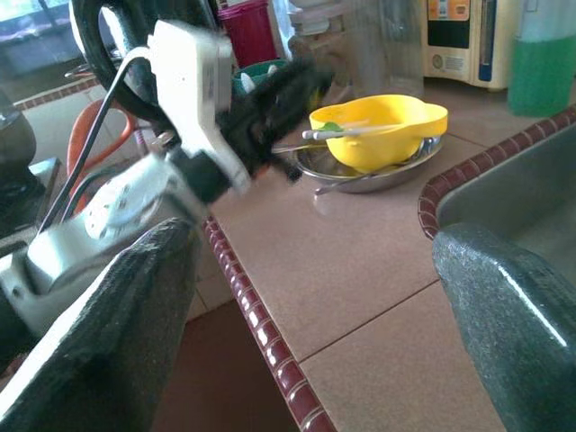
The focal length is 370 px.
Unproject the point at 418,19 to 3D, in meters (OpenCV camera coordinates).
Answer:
(0.160, -0.235, 0.439)

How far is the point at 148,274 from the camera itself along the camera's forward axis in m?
0.071

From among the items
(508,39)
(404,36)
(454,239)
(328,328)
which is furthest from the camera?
(404,36)

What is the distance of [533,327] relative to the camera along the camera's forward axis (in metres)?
0.062

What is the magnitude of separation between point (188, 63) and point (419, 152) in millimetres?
254

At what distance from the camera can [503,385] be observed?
0.238ft

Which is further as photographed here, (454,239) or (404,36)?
(404,36)

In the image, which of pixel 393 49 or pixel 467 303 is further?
pixel 393 49

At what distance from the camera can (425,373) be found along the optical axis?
0.690ft

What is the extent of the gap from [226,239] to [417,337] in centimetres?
20.8

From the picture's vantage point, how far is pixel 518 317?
0.065 m

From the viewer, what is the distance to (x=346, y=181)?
0.365 meters

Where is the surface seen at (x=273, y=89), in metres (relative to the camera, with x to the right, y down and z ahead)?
(-0.010, -0.084, 0.249)

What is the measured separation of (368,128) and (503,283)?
299 millimetres

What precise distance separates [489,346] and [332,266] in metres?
0.224

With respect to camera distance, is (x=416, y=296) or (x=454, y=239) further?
(x=416, y=296)

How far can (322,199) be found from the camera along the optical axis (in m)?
0.382

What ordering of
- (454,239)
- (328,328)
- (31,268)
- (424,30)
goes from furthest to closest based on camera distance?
(424,30) > (328,328) > (31,268) > (454,239)

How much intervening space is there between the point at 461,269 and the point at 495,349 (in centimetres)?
1.8

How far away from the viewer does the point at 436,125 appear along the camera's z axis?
1.130 ft

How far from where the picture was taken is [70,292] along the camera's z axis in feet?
0.702

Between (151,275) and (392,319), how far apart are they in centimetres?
20.9

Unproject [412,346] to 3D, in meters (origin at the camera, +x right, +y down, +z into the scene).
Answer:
(0.078, 0.085, 0.225)
